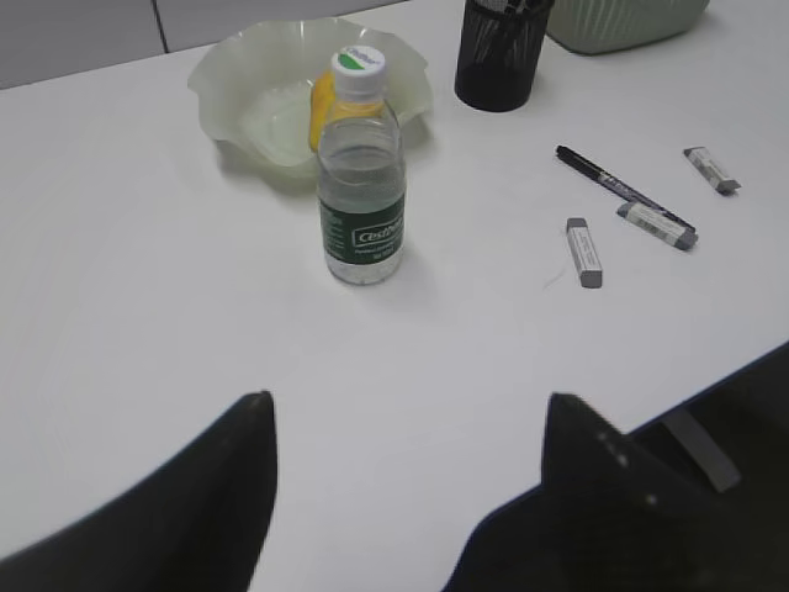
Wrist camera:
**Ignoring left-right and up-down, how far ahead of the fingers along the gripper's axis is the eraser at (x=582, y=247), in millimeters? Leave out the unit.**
358

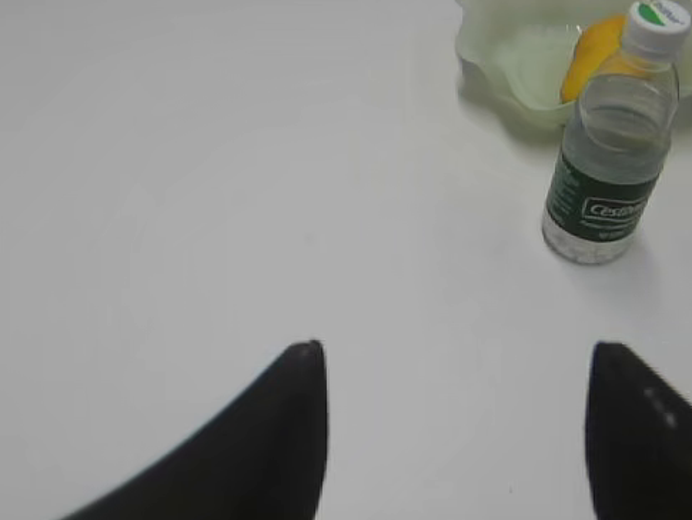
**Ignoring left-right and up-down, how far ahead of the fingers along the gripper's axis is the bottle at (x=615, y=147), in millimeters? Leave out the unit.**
271

